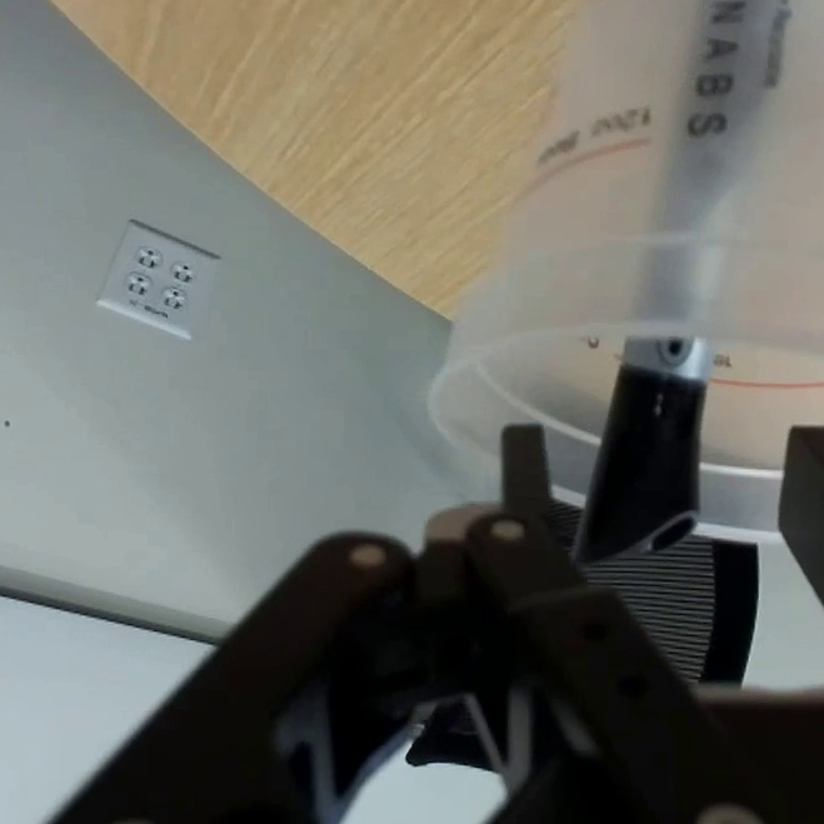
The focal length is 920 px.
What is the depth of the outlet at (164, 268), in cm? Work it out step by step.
Physical size ≈ 11.8 cm
Opposite edges: (143, 322), (176, 239)
Apparent size = √((176 − 143)² + (322 − 239)²) = 89 px
Distance = focal length × physical size / apparent size = 920 × 11.8 / 89 = 122.0 cm
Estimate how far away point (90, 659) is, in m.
1.05
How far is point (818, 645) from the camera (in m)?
1.85
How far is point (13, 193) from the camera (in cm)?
109.7
